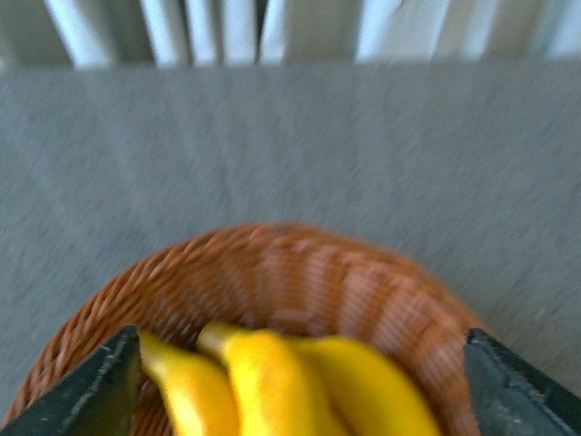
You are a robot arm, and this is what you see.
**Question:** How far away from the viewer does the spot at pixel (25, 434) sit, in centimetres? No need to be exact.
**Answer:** 6

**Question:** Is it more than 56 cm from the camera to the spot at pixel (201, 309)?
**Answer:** No

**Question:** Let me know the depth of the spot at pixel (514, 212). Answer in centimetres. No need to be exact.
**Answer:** 36

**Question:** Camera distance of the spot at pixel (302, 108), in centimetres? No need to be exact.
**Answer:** 45

